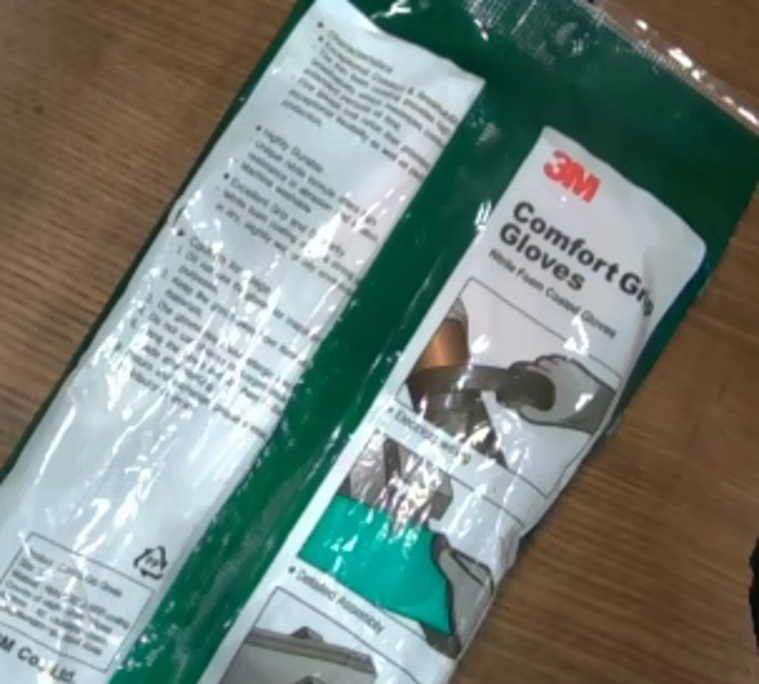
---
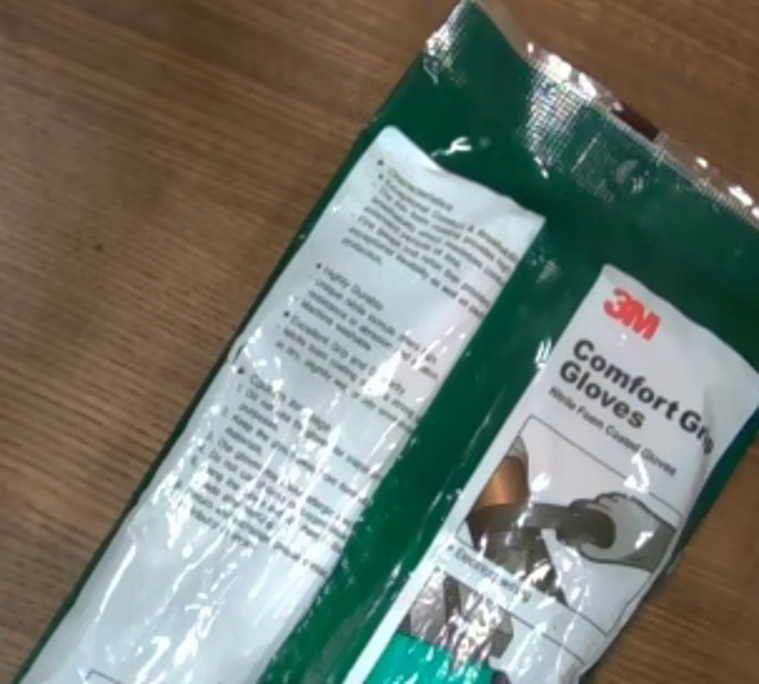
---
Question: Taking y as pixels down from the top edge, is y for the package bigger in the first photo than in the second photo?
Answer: no

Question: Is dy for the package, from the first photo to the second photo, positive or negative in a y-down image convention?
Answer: positive

